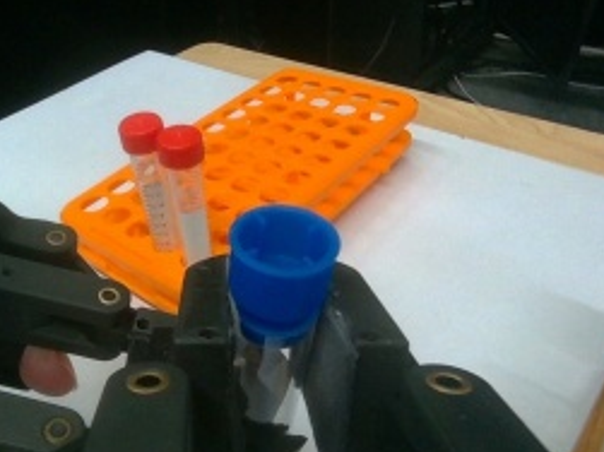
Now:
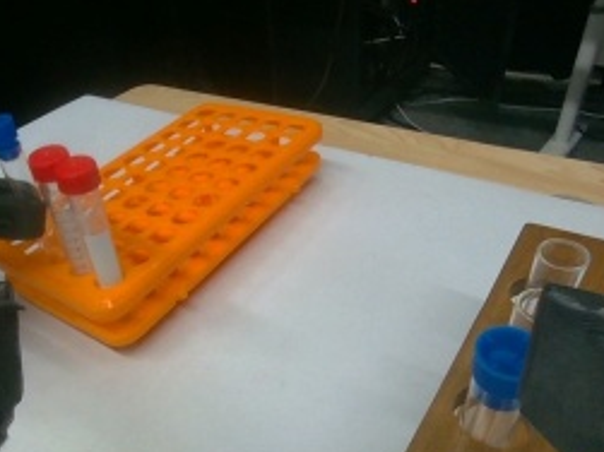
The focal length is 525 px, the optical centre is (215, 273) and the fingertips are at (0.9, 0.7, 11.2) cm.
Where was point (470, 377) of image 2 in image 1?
out of view
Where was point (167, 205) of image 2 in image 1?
[252, 180]
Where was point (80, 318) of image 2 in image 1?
[159, 296]
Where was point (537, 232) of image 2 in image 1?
out of view
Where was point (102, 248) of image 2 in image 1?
[194, 227]
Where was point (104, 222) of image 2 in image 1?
[201, 199]
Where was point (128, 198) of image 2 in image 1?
[209, 169]
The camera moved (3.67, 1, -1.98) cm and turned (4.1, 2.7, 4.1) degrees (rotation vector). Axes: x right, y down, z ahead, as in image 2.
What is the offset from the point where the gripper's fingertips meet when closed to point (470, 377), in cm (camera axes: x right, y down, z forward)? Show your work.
Same point in image 1: out of view, so can't triangulate
Depth ≈ 16.6 cm
Right of the camera = (x - centre x) · depth / focal length = (470 - 215) · 16.6 / 525 = 8.1 cm
Down from the camera = (y - centre y) · depth / focal length = (377 - 273) · 16.6 / 525 = 3.3 cm
Offset = (right, down, depth) - fingertips = (8.1, 3.3, 16.6) - (0.9, 0.7, 11.2) = (7.2, 2.6, 5.4) cm
Between the fingers? no
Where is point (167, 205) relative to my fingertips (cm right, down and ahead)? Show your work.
Same point in image 1: (252, 180)
Lens distortion: small
Without the rotation = (252, 180) rotated by (-4.1, -2.7, -4.1) degrees = (222, 217)
Shift in x = 222 - 167 = 55 px
Pixels from centre = 222 - 215 = 7 px
Depth = (focal length · move right - pixels from centre · move ahead) / shift = (525 · 3.67 - 7 · (-1.98)) / 55 = (1926.75 - (-13.86)) / 55 = 1940.61 / 55 = 35.3 cm
Right of the camera = (x - centre x) · depth / focal length = (167 - 215) · 35.3 / 525 = -3.2 cm
Down from the camera = (y - centre y) · depth / focal length = (205 - 273) · 35.3 / 525 = -4.6 cm
Offset = (right, down, depth) - fingertips = (-3.2, -4.6, 35.3) - (0.9, 0.7, 11.2) = (-4.1, -5.3, 24.1) cm
Between the fingers? no
